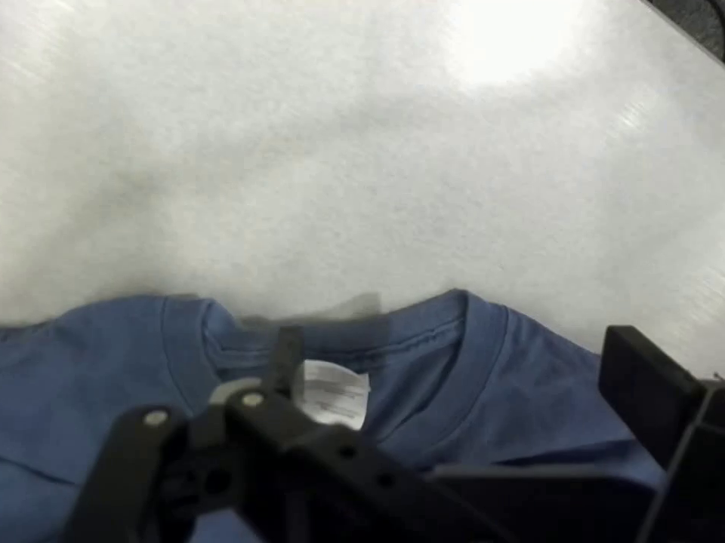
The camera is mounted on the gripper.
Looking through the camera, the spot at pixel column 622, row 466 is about 11.4 inches away.
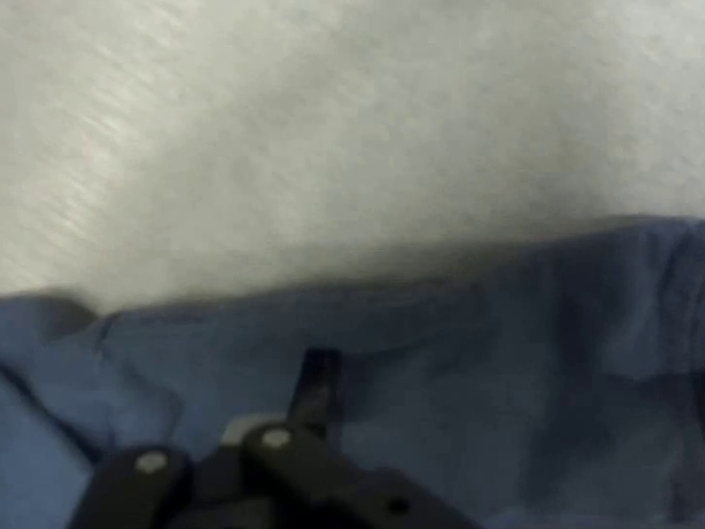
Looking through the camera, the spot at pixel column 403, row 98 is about 5.7 inches away.
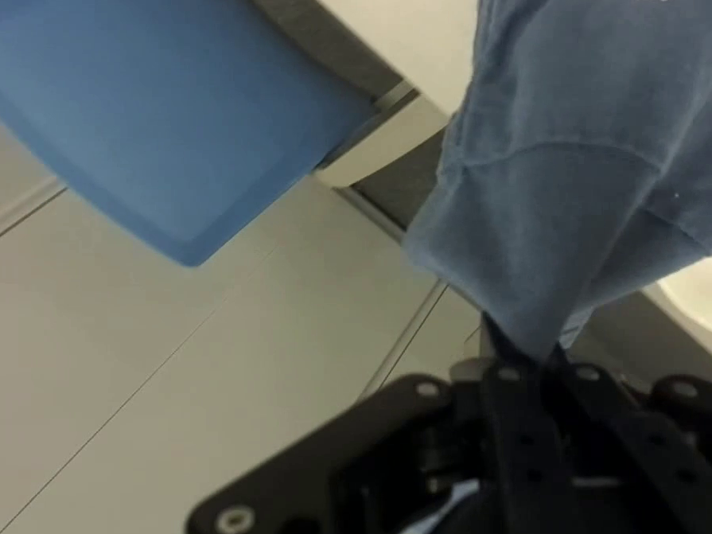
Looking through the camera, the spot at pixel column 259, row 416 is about 55.4 inches away.
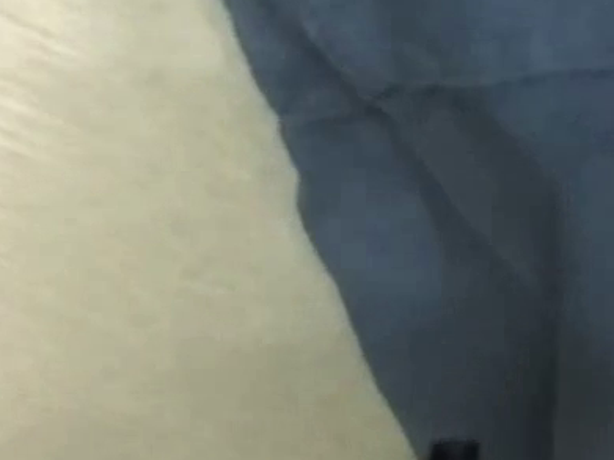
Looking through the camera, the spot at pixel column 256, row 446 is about 9.6 inches away.
